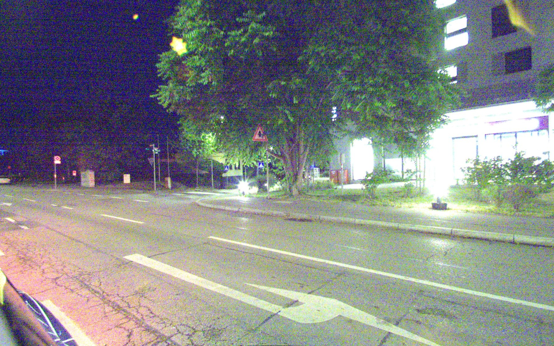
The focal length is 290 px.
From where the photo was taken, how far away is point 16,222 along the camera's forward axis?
9.03 metres

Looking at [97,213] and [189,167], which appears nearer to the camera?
[97,213]

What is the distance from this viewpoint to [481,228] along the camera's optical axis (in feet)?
20.3

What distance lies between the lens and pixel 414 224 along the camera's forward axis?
22.4ft

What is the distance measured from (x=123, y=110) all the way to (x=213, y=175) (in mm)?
13773

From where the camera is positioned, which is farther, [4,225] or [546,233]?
[4,225]

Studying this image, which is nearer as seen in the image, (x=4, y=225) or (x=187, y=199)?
(x=4, y=225)

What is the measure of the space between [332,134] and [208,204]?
5.66 meters

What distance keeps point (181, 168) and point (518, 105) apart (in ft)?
114

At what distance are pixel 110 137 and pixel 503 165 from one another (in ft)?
106

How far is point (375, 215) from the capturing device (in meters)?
7.95

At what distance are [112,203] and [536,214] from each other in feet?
54.6

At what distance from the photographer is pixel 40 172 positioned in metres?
43.7

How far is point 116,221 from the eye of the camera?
867 centimetres

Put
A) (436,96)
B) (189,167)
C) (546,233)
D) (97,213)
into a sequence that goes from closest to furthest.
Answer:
(546,233), (436,96), (97,213), (189,167)

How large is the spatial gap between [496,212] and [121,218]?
11.0 metres

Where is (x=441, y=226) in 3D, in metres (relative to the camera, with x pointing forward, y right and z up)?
(6.48, 3.81, -1.20)

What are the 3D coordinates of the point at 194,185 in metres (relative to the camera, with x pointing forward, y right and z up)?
(38.10, -10.29, -1.73)

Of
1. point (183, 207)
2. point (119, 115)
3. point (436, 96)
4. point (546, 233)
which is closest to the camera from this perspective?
point (546, 233)

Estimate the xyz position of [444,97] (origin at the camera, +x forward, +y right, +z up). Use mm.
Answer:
(9132, 5455, 2299)

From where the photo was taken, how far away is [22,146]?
4447 centimetres

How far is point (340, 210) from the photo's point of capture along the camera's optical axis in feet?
29.5

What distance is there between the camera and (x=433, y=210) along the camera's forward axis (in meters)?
8.46
